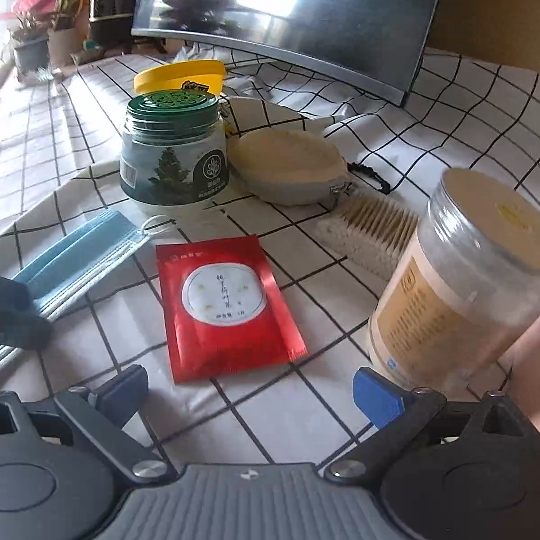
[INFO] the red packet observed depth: 17.3 centimeters
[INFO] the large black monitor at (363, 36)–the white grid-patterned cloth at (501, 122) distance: 16.9 centimeters
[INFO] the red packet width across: 6.5 centimeters
